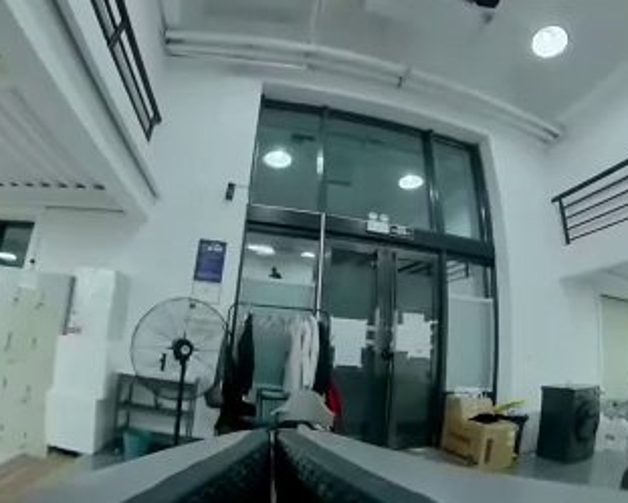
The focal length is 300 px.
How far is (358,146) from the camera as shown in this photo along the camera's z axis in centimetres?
457.5

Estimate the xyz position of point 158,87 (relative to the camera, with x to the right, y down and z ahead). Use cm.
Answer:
(-200.2, -225.5, 355.9)

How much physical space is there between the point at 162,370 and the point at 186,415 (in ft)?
1.81

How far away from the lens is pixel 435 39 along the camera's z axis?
4.38 metres

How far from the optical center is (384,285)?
13.058 feet

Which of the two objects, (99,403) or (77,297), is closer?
(99,403)

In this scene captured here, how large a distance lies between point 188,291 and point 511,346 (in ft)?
13.97

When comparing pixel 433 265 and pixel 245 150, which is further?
pixel 433 265

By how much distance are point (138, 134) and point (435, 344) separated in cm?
422.8

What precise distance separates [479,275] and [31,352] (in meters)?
5.73

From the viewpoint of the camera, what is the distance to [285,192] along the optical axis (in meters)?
4.03

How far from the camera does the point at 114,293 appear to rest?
8.233ft

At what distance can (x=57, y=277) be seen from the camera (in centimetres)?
231.1

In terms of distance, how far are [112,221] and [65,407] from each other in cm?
204.7

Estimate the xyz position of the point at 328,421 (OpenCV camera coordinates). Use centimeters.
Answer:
(15.5, 148.2, 244.5)

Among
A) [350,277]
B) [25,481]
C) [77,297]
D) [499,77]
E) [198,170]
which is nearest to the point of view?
[25,481]

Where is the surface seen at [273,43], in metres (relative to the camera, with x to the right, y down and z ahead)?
(-0.462, -2.788, 3.694)

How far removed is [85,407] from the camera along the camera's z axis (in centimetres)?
198.2

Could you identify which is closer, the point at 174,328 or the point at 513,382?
the point at 174,328

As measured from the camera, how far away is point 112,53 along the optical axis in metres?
2.06

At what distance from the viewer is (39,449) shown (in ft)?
5.87

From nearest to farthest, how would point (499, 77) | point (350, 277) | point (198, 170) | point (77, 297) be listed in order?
point (77, 297)
point (198, 170)
point (350, 277)
point (499, 77)

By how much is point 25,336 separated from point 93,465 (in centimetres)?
140.9
